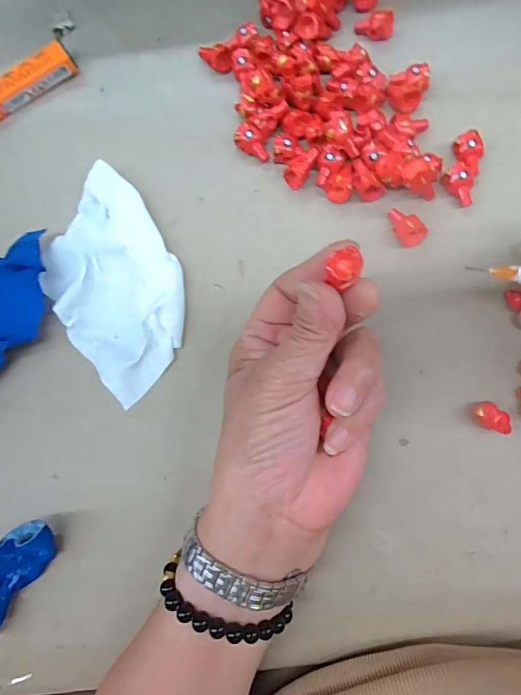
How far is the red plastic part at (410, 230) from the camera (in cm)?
26.0
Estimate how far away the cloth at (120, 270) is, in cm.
26.5
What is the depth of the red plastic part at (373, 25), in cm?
29.0
